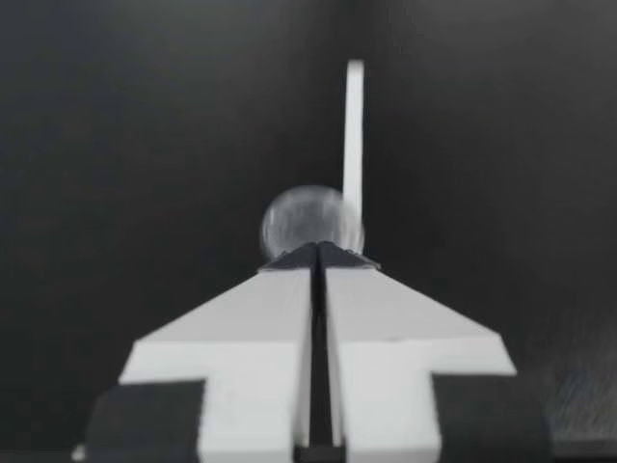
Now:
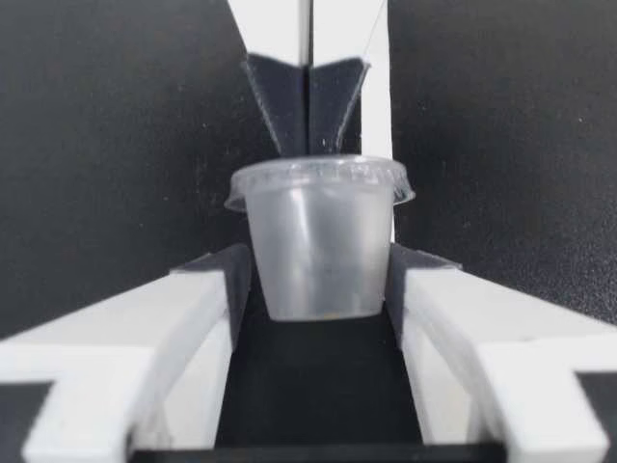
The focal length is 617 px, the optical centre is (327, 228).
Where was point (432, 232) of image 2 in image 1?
[380, 247]
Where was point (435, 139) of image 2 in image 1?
[384, 197]
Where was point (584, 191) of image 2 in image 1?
[465, 228]
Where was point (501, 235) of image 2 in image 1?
[418, 250]
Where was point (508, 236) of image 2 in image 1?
[422, 250]
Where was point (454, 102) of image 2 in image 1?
[396, 178]
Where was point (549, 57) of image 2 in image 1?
[452, 154]
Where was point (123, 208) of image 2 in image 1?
[209, 230]
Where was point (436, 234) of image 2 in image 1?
[382, 248]
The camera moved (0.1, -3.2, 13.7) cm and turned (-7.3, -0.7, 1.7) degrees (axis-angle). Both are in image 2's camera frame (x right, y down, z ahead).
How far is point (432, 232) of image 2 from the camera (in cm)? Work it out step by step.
In image 1: (380, 247)
Lens distortion: small
Corrected for the turn = (380, 247) rotated by (7.3, 0.7, -1.7) degrees = (387, 166)
Disparity in y = 166 - 232 = -66 px
Pixels from centre = 166 - 228 = -62 px
Depth = (focal length × move down - pixels from centre × move ahead) / disparity = (617 × (-3.2) - (-62) × 13.7) / (-66) = (-1974.4 - (-849.4)) / (-66) = -1125 / (-66) = 17.0 cm
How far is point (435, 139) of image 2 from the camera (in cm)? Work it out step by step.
In image 1: (384, 197)
Lens distortion: small
Corrected for the turn = (384, 197) rotated by (7.3, 0.7, -1.7) degrees = (390, 115)
Disparity in x = 390 - 435 = -45 px
Pixels from centre = 390 - 327 = 63 px
Depth = (focal length × move right - pixels from centre × move ahead) / disparity = (617 × 0.1 - 63 × 13.7) / (-45) = (61.7 - 863.1) / (-45) = -801.4 / (-45) = 17.8 cm
